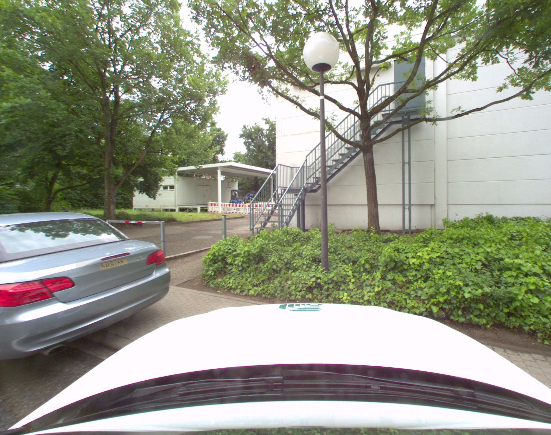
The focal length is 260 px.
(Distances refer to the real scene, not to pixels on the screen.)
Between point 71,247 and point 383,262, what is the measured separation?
3.93 m

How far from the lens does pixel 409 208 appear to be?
8510mm

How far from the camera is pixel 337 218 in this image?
10539mm

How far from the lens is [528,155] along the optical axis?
296 inches

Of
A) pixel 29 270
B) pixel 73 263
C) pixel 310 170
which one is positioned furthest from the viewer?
pixel 310 170

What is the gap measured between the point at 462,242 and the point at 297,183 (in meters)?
7.92

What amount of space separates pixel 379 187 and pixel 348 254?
5.97 meters

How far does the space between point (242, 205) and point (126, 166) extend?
11.3m

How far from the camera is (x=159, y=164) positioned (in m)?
16.3

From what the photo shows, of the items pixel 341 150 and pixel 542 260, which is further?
pixel 341 150

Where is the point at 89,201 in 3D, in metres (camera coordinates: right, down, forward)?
(-22.20, -2.03, 33.91)

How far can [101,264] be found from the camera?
2.83m

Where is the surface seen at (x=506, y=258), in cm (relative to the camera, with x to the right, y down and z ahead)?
(286, 50, 305)

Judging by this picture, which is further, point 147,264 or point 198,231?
point 198,231

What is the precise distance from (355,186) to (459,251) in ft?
22.9

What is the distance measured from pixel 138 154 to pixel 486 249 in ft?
50.8

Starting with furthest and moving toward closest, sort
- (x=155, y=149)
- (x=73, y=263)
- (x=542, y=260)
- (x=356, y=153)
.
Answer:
(x=155, y=149), (x=356, y=153), (x=542, y=260), (x=73, y=263)

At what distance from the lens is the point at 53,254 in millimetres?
2986

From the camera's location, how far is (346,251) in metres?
5.00

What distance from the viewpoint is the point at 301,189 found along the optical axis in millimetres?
9550

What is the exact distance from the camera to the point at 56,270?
2.56 meters

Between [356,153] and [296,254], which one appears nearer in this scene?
[296,254]

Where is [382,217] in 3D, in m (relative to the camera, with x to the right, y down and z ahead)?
(4.09, 0.01, 9.67)
